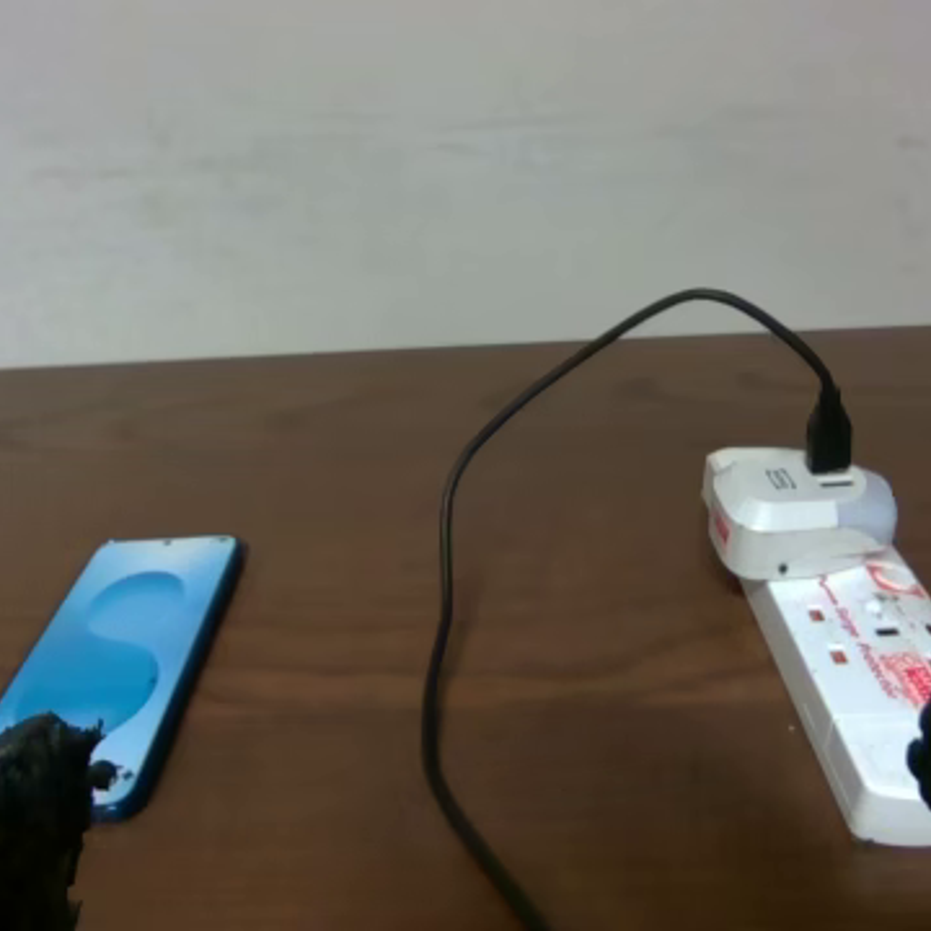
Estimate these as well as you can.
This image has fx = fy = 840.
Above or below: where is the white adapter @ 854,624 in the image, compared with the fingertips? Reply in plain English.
The white adapter @ 854,624 appears above the fingertips in the image.
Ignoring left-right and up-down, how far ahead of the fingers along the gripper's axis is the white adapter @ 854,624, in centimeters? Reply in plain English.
19.3 cm in the pointing direction.
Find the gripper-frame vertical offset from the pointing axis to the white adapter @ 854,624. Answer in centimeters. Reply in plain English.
It's 11.7 cm down in the gripper's frame.
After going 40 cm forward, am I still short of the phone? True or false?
false
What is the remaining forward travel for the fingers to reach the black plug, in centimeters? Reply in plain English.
Estimated 24.6 cm.
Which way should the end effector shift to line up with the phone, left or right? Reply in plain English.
The phone? left.
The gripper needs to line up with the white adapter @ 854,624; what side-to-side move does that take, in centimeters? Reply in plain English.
Just about 14.5 cm right.
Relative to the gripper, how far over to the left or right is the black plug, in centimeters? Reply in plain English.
14.3 cm right, approximately.
